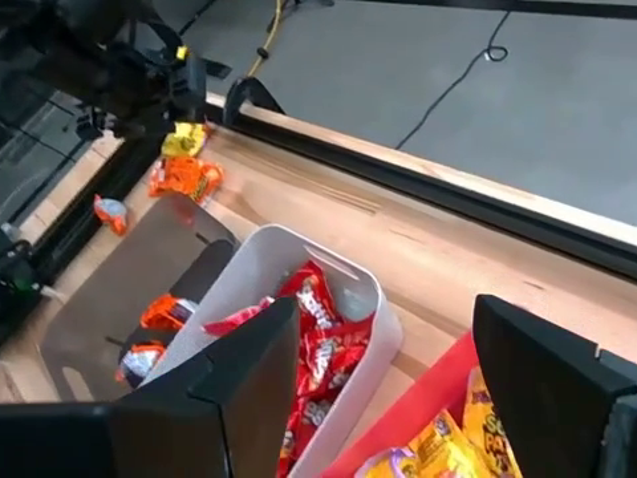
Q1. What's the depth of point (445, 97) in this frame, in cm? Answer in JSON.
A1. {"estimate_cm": 162.0}

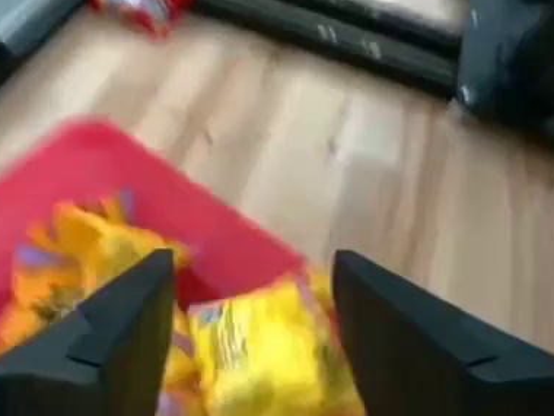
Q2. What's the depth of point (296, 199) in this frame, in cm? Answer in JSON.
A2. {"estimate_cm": 31.0}

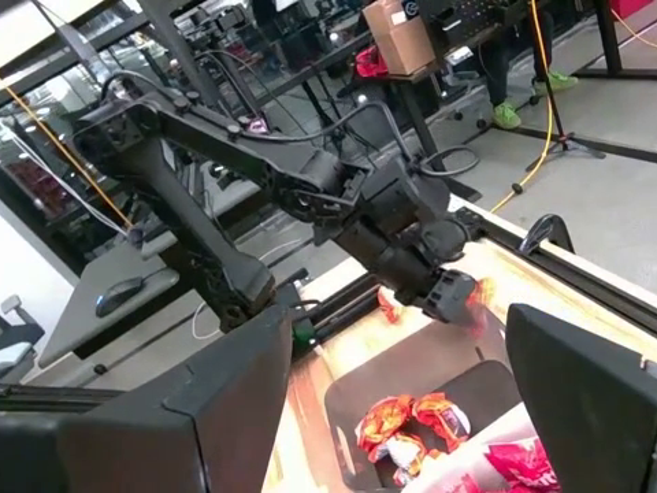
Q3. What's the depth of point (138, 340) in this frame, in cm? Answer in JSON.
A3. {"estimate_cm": 319.9}

